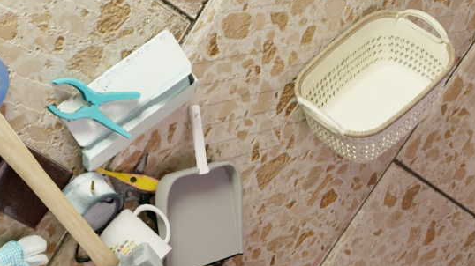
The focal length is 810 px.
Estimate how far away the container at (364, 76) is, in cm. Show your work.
Edge pixels: (315, 134), (442, 25)
Physical size across the line of sight ≈ 27.3 cm
Size in the image = √((442 − 315)² + (134 − 25)²) = 167 px
Depth = focal length × physical size / size in the image = 810 × 27.3 / 167 = 132.4 cm
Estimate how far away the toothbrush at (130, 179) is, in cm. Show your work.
Edge pixels: (96, 169), (157, 187)
Physical size across the line of sight ≈ 9.3 cm
Size in the image = √((157 − 96)² + (187 − 169)²) = 64 px
Depth = focal length × physical size / size in the image = 810 × 9.3 / 64 = 117.7 cm
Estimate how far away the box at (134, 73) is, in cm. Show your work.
Edge pixels: (73, 137), (188, 59)
Physical size across the line of sight ≈ 19.4 cm
Size in the image = √((188 − 73)² + (137 − 59)²) = 139 px
Depth = focal length × physical size / size in the image = 810 × 19.4 / 139 = 113.1 cm
